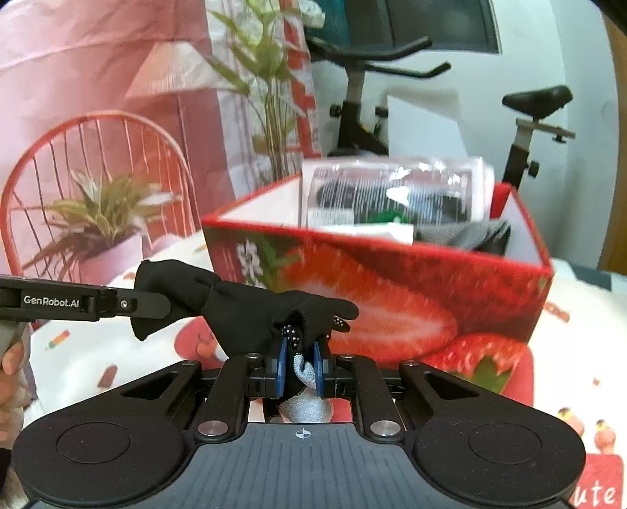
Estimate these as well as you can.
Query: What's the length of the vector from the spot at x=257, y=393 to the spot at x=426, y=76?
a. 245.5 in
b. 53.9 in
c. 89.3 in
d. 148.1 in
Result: b.
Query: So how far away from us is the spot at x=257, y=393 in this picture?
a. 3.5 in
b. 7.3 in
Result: a.
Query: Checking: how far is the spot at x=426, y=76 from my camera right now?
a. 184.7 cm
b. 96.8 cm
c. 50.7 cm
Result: b.
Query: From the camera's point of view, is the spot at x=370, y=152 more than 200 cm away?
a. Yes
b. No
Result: b.
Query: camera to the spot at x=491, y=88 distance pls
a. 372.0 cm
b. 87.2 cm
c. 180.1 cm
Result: b.
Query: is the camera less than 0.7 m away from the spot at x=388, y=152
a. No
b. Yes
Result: a.
